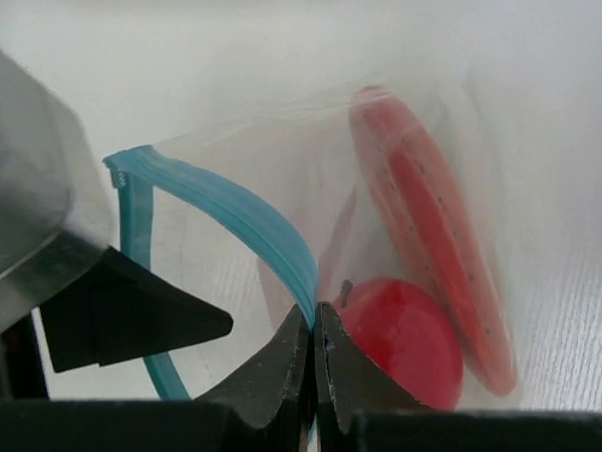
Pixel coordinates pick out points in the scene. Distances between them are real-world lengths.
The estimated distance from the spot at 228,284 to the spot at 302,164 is 10 cm.
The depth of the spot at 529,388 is 25 cm.
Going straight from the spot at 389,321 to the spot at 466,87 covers 15 cm.
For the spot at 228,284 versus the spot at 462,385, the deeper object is the spot at 228,284.
